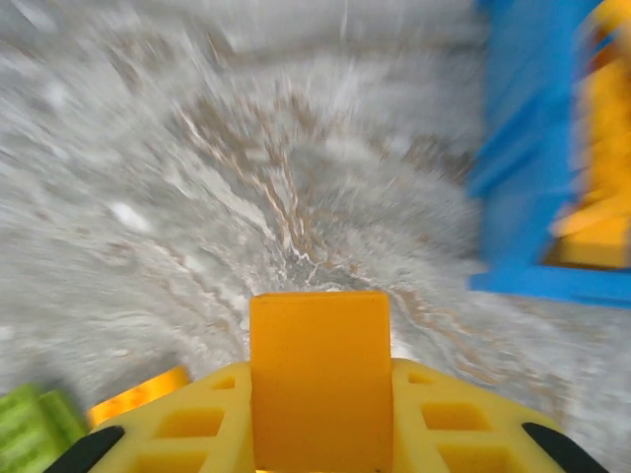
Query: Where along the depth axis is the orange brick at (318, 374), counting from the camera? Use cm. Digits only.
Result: 8.0
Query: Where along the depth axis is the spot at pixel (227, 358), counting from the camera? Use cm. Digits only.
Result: 24.4
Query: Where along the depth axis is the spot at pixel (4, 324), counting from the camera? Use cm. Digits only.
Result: 25.7
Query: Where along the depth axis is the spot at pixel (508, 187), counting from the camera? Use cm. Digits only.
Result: 18.8
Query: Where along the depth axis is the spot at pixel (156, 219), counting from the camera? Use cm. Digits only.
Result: 26.0
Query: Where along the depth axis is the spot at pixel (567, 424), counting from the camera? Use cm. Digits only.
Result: 22.5
